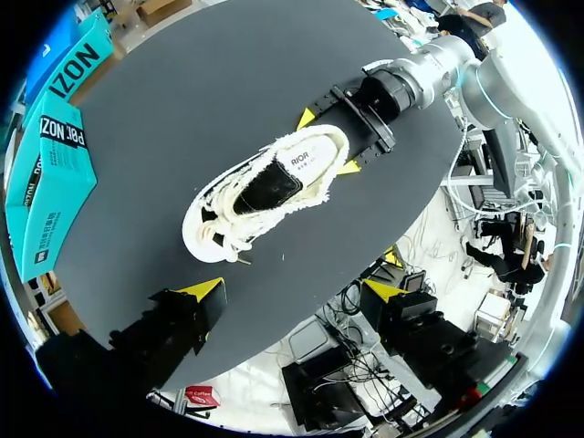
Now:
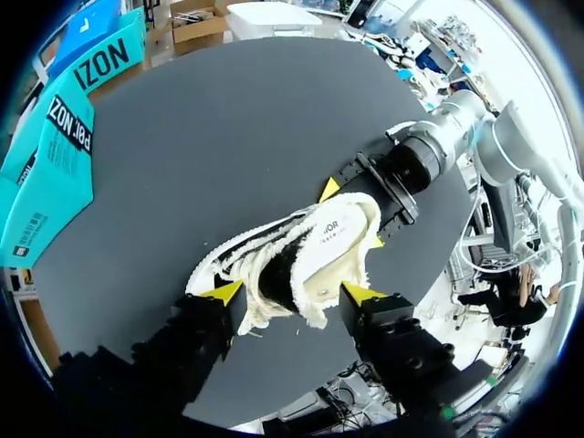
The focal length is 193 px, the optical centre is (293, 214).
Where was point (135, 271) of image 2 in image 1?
[141, 227]
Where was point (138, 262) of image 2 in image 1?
[142, 219]
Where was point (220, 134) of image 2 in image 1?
[195, 95]
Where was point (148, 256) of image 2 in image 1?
[150, 211]
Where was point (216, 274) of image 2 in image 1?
[202, 207]
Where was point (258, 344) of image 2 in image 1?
[250, 271]
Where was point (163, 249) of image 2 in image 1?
[161, 201]
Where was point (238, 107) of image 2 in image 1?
[208, 68]
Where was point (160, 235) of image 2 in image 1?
[157, 191]
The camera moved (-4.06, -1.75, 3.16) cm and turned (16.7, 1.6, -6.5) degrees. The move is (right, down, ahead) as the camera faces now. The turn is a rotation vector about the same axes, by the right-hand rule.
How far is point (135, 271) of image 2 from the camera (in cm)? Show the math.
In image 1: (141, 227)
Lens distortion: too large to triangulate
Estimated depth ≈ 18.6 cm
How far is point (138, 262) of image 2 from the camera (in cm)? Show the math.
In image 1: (142, 219)
Lens distortion: too large to triangulate
Estimated depth ≈ 19.0 cm
